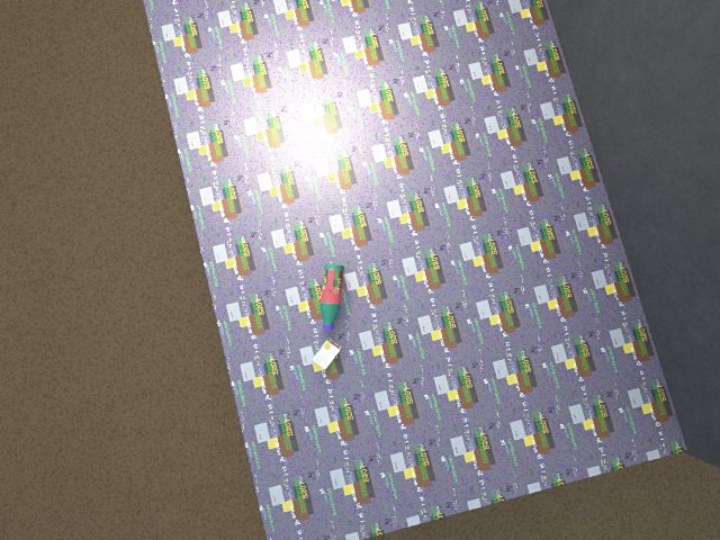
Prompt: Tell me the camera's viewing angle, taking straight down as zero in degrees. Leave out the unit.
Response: 5

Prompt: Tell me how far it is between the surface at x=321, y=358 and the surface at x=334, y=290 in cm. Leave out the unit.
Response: 19.2

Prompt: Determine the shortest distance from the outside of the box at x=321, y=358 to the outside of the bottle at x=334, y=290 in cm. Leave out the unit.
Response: 2.5

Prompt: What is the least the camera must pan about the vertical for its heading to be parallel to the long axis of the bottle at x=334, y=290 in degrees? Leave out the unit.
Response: 2

